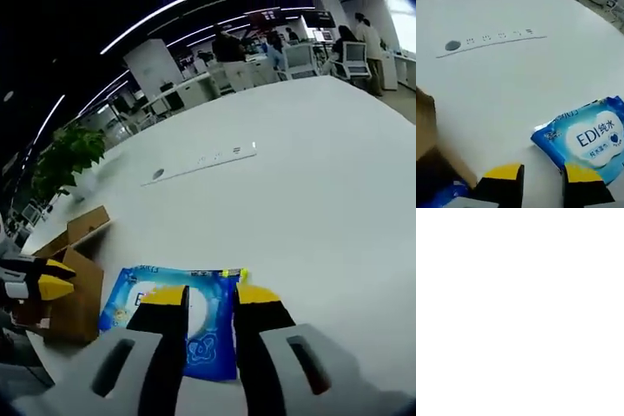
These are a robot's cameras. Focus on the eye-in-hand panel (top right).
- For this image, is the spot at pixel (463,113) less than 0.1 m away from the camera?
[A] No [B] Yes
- [A]
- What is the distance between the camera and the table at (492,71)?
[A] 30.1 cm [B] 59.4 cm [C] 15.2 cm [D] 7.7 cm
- [A]
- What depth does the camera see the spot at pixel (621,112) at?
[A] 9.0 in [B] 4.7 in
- [A]
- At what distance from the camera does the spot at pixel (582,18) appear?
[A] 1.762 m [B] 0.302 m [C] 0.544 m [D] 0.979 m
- [C]
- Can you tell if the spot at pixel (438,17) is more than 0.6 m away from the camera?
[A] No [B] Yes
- [A]
